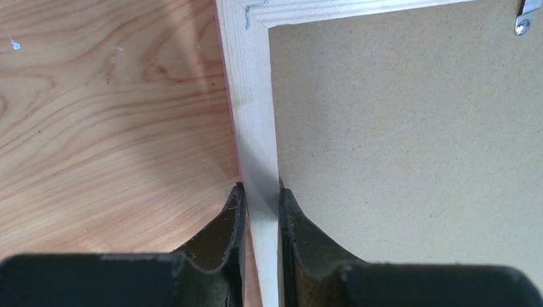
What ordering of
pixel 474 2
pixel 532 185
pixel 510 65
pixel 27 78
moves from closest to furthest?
pixel 27 78, pixel 474 2, pixel 510 65, pixel 532 185

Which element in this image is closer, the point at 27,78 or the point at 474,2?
the point at 27,78

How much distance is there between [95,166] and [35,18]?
2.34 inches

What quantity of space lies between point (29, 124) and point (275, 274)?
0.493ft

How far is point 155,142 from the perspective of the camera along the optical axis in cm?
13.5

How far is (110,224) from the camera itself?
154 mm

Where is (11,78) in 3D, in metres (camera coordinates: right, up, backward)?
(-0.090, 0.026, -0.109)

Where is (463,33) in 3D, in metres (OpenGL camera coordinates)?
(0.082, 0.051, -0.137)

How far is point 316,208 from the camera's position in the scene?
0.179 meters

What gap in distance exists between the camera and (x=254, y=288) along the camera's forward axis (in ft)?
0.687

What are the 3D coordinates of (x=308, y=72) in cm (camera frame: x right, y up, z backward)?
(1.5, 3.4, -13.3)

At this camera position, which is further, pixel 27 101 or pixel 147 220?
pixel 147 220

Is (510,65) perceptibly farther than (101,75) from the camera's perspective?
Yes

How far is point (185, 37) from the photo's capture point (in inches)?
4.50

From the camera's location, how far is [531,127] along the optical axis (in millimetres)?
176

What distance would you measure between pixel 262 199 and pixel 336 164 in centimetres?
4.1

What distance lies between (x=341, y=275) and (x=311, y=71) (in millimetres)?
107

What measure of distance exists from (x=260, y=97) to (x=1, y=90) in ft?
0.307

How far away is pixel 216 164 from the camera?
0.487 feet

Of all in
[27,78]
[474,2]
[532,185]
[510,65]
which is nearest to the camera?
[27,78]

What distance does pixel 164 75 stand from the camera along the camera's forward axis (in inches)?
4.72

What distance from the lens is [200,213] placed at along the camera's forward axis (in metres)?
0.163

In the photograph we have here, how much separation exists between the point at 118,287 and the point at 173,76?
101mm
